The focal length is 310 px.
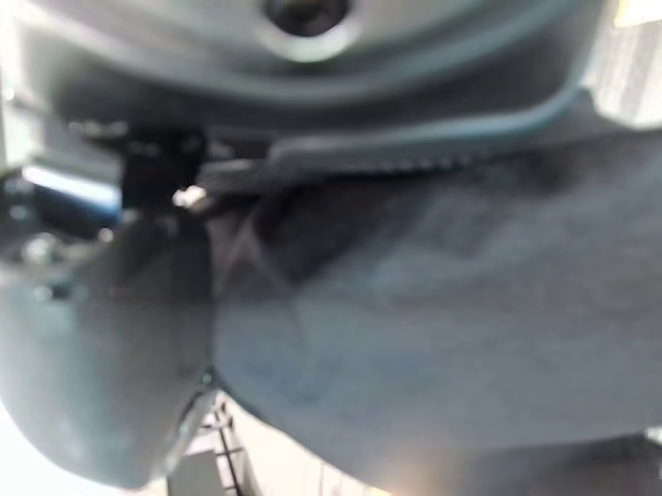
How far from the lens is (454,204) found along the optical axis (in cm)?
8.6

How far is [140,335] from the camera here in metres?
0.063

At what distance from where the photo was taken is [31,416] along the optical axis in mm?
63

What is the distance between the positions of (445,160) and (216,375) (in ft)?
0.276

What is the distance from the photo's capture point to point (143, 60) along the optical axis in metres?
0.049

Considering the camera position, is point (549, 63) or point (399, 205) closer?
point (549, 63)

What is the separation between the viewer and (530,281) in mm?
80

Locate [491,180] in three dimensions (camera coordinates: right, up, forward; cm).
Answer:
(4.5, 2.2, 8.7)

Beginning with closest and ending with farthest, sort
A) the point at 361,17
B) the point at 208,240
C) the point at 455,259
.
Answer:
the point at 361,17 → the point at 208,240 → the point at 455,259

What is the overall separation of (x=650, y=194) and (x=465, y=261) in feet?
0.157

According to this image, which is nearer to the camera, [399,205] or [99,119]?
[99,119]

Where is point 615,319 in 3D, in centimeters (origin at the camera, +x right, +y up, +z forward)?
(6.7, -1.4, 7.3)

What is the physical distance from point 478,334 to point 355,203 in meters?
0.047

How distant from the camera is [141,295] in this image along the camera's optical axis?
6.1 centimetres

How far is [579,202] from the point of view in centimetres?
9.7

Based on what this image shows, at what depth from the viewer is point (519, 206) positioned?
9.9cm

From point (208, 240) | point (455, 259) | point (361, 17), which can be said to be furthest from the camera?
point (455, 259)

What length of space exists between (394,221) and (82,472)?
0.319ft

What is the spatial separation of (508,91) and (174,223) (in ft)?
0.244

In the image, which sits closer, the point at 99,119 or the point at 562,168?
the point at 99,119

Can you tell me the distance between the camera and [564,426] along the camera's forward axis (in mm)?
75

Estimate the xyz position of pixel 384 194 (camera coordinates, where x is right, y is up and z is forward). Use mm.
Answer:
(15, 18, 88)

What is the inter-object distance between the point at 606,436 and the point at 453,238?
0.062 m
